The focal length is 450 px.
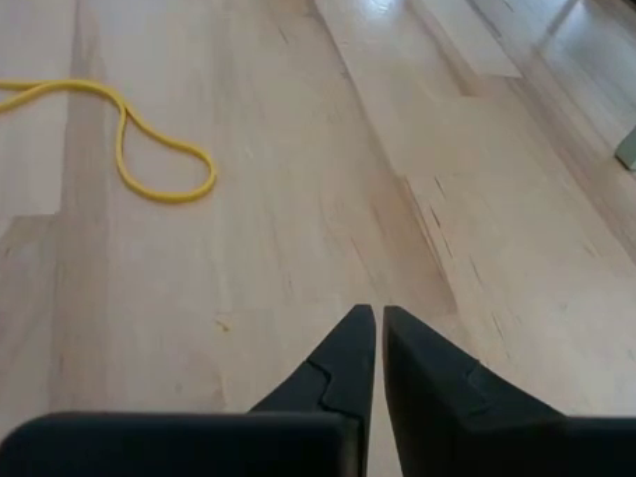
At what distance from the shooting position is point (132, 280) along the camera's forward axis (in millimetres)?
154

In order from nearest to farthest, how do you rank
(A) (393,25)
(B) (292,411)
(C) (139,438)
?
(C) (139,438) → (B) (292,411) → (A) (393,25)

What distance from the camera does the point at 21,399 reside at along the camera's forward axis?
0.412ft

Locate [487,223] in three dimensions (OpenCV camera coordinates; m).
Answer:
(0.080, -0.007, 0.210)

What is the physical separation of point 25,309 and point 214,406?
65 millimetres

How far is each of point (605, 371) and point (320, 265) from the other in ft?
0.399

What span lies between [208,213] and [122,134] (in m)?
0.053

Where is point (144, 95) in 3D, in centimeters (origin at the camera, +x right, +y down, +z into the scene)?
(-7.8, -6.4, 20.9)

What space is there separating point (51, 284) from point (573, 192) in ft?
0.810

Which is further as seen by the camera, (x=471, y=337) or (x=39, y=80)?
(x=39, y=80)

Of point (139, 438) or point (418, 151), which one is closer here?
point (139, 438)

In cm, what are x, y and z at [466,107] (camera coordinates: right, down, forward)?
(8.9, -7.8, 26.7)

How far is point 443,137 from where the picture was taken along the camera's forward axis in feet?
0.797

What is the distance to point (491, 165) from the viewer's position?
0.238 meters

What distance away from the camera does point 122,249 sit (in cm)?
16.0

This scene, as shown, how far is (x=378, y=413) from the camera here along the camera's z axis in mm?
144

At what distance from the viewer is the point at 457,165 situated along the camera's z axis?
231 millimetres

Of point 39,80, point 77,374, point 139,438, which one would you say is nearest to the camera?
point 139,438

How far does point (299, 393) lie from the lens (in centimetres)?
6.3

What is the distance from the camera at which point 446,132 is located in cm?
24.6

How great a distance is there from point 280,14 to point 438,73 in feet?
0.343

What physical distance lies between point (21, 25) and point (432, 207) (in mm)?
211

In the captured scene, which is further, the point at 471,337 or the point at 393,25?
the point at 393,25
